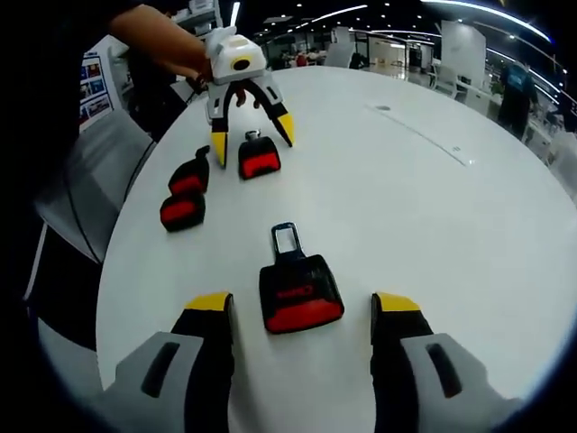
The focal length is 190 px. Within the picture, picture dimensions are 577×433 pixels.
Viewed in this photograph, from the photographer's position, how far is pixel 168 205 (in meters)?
0.18

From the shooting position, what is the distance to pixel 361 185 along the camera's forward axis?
0.690 ft

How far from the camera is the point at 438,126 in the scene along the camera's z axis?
0.33 m

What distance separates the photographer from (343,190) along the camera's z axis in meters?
0.21

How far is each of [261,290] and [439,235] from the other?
0.564ft

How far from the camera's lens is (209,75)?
231 millimetres

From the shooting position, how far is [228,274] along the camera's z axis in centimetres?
15.5

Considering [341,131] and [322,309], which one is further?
[341,131]

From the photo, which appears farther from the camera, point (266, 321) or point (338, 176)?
point (338, 176)

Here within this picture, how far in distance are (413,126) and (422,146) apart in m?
0.10

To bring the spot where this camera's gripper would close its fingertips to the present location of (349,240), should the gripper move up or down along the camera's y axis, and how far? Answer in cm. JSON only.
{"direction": "up", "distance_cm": 3.8}

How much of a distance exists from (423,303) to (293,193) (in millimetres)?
172

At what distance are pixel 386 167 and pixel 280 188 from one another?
0.468 ft

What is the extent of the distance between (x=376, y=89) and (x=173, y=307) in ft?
2.73

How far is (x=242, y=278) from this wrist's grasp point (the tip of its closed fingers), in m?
0.06

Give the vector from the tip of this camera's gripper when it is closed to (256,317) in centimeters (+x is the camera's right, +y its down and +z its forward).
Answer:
(-3.3, 1.7, 0.2)

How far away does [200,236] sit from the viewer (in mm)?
188

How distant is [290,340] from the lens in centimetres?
11.3

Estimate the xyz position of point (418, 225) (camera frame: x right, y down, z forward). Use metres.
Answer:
(0.124, 0.013, 0.162)

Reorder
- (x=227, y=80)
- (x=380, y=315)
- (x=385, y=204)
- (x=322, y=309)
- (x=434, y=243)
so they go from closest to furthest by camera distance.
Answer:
(x=380, y=315), (x=322, y=309), (x=434, y=243), (x=385, y=204), (x=227, y=80)

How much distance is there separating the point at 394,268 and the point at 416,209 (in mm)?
79

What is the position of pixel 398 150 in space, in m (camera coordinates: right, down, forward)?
(0.164, -0.099, 0.258)

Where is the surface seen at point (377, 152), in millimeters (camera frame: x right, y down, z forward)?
(125, -92, 258)

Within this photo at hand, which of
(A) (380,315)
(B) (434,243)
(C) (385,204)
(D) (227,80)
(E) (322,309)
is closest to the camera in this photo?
(A) (380,315)

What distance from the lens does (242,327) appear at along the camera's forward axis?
12.2 cm

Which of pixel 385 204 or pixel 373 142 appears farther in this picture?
pixel 373 142

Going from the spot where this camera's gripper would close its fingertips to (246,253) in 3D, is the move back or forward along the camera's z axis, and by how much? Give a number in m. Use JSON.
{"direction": "forward", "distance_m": 0.043}
